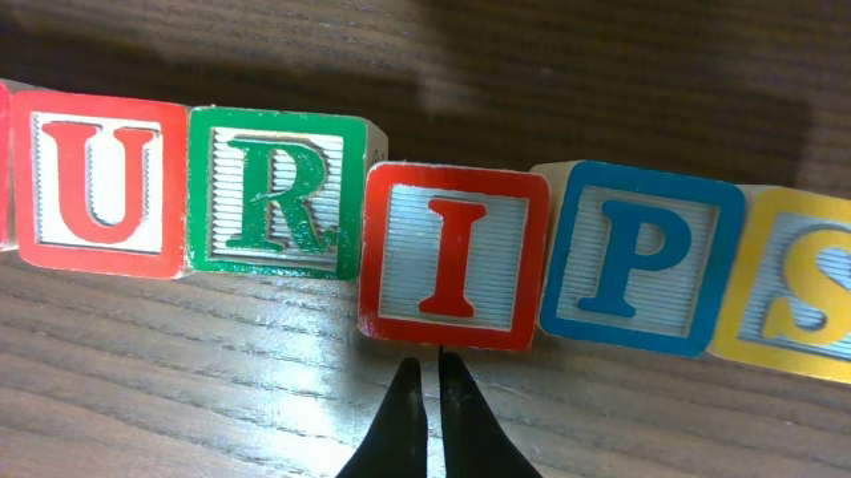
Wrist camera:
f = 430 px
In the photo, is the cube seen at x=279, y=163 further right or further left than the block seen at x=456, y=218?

left

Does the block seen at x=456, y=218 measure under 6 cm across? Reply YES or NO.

YES

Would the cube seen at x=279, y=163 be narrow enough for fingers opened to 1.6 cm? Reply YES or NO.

NO

